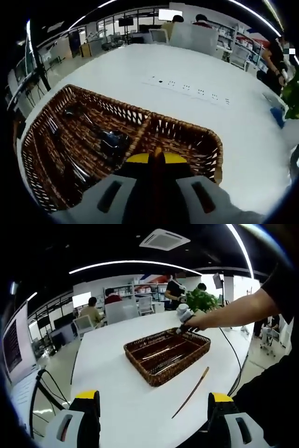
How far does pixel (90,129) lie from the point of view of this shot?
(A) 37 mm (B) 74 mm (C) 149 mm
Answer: C
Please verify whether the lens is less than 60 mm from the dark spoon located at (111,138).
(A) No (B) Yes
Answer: A
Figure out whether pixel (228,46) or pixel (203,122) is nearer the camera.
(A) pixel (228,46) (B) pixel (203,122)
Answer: B
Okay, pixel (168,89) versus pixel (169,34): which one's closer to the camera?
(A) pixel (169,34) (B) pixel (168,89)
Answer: B
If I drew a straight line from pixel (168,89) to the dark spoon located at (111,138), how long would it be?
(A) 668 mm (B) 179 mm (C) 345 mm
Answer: B
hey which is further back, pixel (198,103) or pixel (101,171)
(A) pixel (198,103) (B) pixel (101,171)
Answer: A
